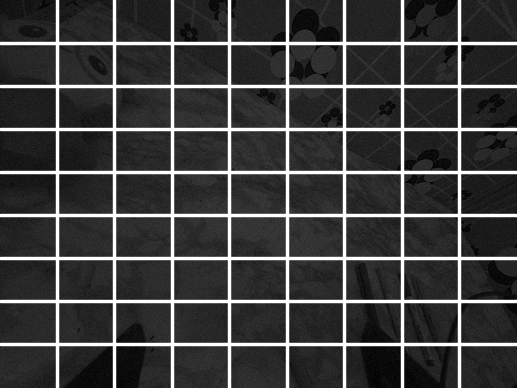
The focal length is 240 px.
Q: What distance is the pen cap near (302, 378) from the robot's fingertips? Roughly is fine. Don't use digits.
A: Twenty-two centimetres.
